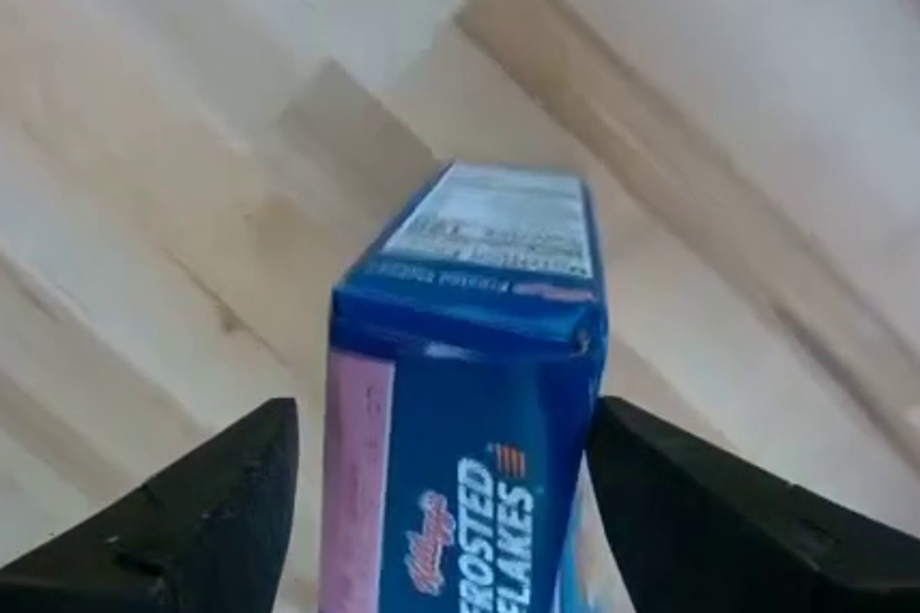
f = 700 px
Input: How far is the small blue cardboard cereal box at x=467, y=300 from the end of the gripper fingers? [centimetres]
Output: 2.4 cm
